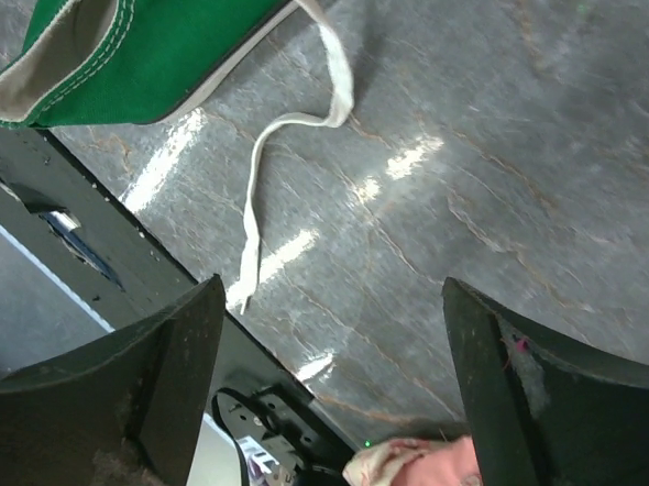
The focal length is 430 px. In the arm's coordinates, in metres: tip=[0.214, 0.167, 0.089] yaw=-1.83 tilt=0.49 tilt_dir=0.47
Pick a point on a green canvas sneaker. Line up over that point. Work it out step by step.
Green canvas sneaker: at (132, 42)
Where the gripper would land: (387, 198)
Error right in the picture: about -0.089 m
Error up in the picture: about 0.075 m
Picture right, in the arm's axes = (cos(yaw), sin(yaw)) = (cos(-1.83), sin(-1.83)) = (-0.256, -0.967)
Picture up, in the arm's axes = (-sin(yaw), cos(yaw)) = (0.967, -0.256)
Move = error right * picture right + error up * picture up = -0.089 * (-0.256, -0.967) + 0.075 * (0.967, -0.256) = (0.095, 0.067) m
Goal = tip + move = (0.214, 0.167) + (0.095, 0.067) = (0.309, 0.234) m
Length of the move = sqrt(0.095^2 + 0.067^2) = 0.116 m
Lined up before moving (within 0.02 m)? 0.116 >= 0.02, so no
